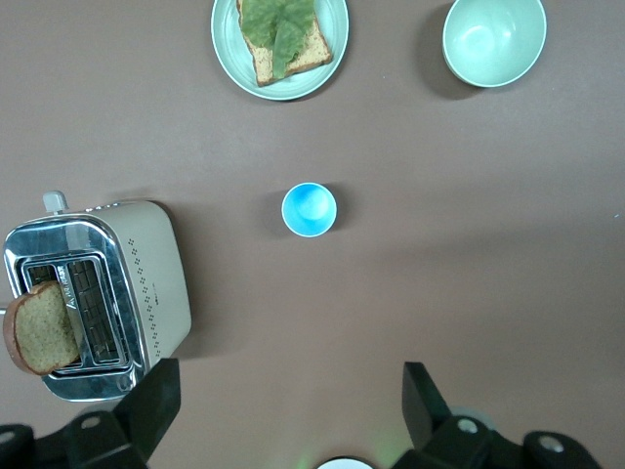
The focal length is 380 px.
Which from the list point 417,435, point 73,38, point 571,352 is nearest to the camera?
point 417,435

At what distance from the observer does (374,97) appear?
0.575m

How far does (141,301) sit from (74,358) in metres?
0.117

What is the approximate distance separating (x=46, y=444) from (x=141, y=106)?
59.1 cm

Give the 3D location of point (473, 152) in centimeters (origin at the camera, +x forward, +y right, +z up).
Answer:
(58.4, 24.4, 13.3)

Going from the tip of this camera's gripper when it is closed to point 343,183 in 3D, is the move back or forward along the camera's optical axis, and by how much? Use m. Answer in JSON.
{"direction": "forward", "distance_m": 0.439}

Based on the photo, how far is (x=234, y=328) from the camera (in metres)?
0.662

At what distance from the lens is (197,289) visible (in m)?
0.650

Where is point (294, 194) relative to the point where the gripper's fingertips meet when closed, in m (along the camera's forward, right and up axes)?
(0.419, -0.022, 0.129)

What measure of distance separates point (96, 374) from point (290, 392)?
0.322 m

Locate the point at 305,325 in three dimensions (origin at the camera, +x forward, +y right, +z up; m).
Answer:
(0.655, -0.018, -0.151)

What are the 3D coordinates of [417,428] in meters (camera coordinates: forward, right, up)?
(0.125, 0.034, -0.063)

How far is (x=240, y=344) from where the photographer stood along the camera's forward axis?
668mm

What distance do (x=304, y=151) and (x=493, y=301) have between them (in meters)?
0.399

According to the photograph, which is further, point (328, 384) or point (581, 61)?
point (328, 384)

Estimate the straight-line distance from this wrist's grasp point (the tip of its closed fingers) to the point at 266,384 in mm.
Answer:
560

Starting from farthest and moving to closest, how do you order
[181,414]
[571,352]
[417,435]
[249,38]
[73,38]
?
[181,414] > [571,352] > [73,38] > [249,38] > [417,435]

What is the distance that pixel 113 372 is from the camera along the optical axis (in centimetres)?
49.4

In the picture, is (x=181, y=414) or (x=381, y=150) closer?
(x=381, y=150)

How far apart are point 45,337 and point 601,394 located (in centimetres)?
86.4

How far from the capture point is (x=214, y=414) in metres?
0.700

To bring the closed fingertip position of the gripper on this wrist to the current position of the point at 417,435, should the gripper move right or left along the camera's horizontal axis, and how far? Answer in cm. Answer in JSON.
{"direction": "right", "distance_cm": 4.4}

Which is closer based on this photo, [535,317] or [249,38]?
[249,38]

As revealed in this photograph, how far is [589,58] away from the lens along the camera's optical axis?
0.549m

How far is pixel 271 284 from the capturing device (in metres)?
0.643

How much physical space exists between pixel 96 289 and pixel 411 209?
0.465m

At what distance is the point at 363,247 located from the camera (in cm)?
62.3
